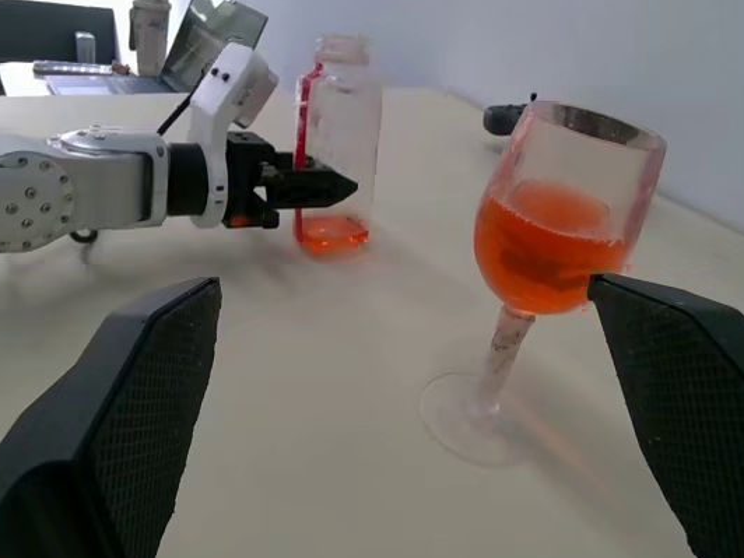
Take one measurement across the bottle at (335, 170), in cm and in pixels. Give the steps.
Real size ≈ 16.2 cm
Endpoints: (332, 253), (342, 35)
Size in the image = √((342 - 332)² + (253 - 35)²) = 218 px
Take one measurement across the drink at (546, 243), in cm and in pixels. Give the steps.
Real size ≈ 5.7 cm
Endpoints: (483, 276), (608, 213)
Size in the image = √((608 - 483)² + (276 - 213)²) = 140 px
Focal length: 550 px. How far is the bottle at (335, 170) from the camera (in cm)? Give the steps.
Distance = focal length · real size / size in the image = 550 · 16.2 / 218 = 40.9 cm
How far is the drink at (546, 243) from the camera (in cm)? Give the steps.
Distance = focal length · real size / size in the image = 550 · 5.7 / 140 = 22.4 cm
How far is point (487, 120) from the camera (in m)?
0.695
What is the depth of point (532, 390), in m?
0.337
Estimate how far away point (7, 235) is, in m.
0.299
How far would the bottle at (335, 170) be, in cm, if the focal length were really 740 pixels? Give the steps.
Distance = focal length · real size / size in the image = 740 · 16.2 / 218 = 55.0 cm
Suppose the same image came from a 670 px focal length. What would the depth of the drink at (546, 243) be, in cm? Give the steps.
Distance = focal length · real size / size in the image = 670 · 5.7 / 140 = 27.3 cm
